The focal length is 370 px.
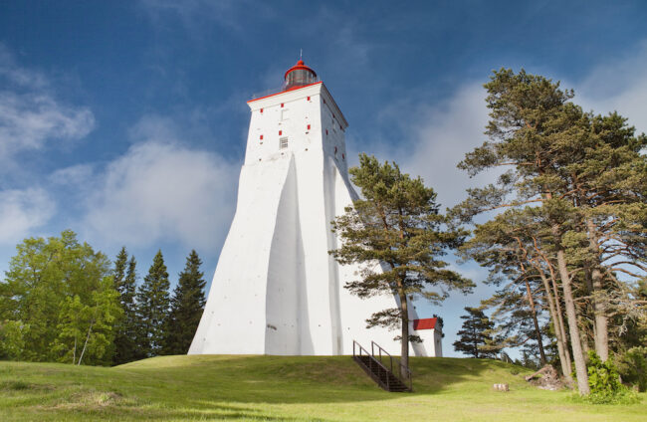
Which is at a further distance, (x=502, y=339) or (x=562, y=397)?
(x=502, y=339)

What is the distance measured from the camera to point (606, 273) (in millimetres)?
16125

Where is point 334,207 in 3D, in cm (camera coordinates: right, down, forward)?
(97, -29, 3139)

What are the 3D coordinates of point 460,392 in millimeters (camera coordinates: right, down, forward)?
(5539, 7352, 15062)

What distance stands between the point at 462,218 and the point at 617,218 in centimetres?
602

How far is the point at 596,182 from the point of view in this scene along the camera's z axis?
15.8 metres

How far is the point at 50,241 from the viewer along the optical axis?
28.7 m

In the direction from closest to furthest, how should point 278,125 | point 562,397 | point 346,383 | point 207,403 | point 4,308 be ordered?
1. point 207,403
2. point 562,397
3. point 346,383
4. point 4,308
5. point 278,125

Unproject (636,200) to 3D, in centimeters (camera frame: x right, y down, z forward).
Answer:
(1391, -46, 1653)

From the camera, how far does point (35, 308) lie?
2570 centimetres

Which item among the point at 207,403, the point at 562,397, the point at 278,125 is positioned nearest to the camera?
the point at 207,403

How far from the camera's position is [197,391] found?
9.99 meters

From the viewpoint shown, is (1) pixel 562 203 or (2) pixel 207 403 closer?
(2) pixel 207 403

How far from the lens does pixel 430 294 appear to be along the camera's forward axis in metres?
16.5

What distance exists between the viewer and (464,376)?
18.4 m

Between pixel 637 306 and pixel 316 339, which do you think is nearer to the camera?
pixel 637 306

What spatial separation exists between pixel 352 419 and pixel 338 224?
495 inches

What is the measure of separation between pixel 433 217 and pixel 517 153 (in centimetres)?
476

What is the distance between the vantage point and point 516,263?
64.2ft

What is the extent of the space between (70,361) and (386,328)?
23.0m

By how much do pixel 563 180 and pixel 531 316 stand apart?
313 inches

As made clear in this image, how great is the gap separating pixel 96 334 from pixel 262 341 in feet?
39.7

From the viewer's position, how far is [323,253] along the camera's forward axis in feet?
92.7
